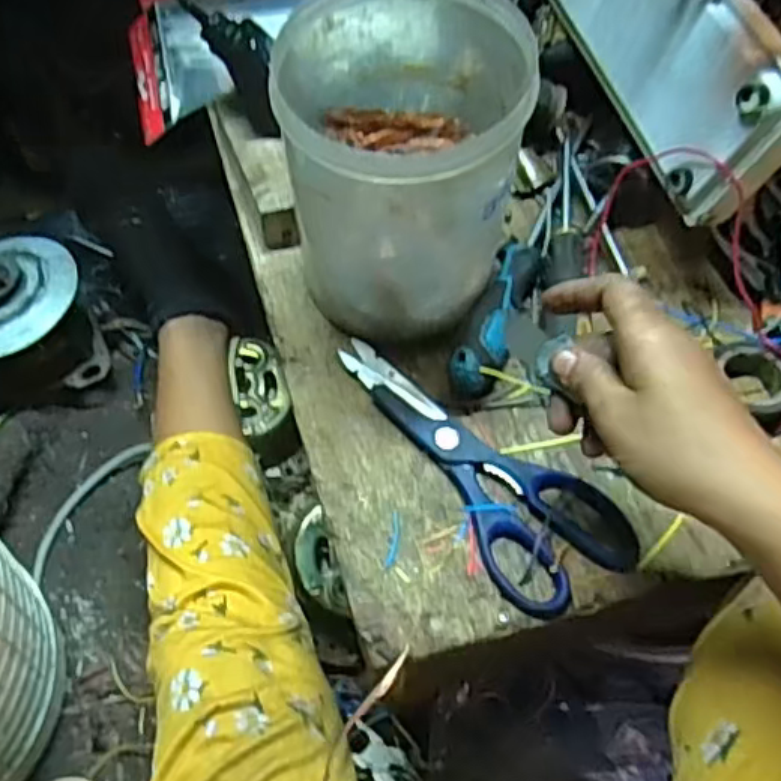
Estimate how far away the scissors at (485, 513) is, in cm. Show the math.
Edge pixels: (360, 339), (552, 618)
Real span parallel to the image plane ≈ 20.5 cm
Span in pixels = √((552 - 360)² + (618 - 339)²) = 339 px
Focal length ≈ 840 px
Depth = focal length · real span / span in pixels = 840 · 20.5 / 339 = 50.8 cm
